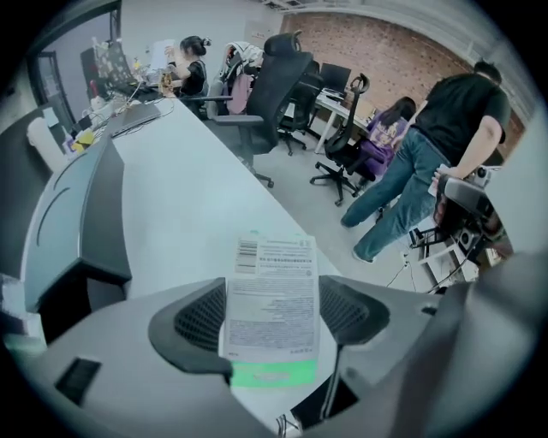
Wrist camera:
Question: In this image, which is closer: the spot at pixel <308, 161> or the spot at pixel <304, 189>?
Answer: The spot at pixel <304, 189>.

Question: Is distance camera to the spot at pixel <215, 255> smaller than 9.2 cm?
Answer: No.

Question: depth of the spot at pixel <172, 260>
Measure in centimeters.
Answer: 11 cm.

Question: how far is it the spot at pixel <304, 189> to the spot at pixel <172, 260>
Measure in centimeters.
Answer: 141 cm.

Question: Range to the spot at pixel <342, 201>, in centimeters?
Answer: 135 cm.

Question: the depth at the spot at pixel <336, 108>, in centimeters?
Answer: 129 cm.

Question: For this image, determine the depth of the spot at pixel <300, 103>. Measure in centimeters.
Answer: 116 cm.

